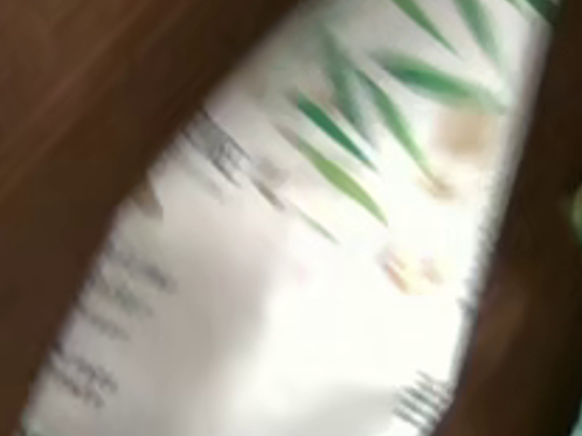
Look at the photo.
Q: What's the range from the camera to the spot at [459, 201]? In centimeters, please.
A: 14.8 centimeters
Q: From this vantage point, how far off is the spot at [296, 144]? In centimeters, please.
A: 14.8 centimeters
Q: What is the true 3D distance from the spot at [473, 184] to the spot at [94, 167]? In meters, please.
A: 0.090 meters
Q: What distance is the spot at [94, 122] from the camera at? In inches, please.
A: 8.0 inches
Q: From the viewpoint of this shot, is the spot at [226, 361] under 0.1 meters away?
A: nope
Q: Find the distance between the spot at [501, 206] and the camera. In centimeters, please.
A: 18.5 centimeters
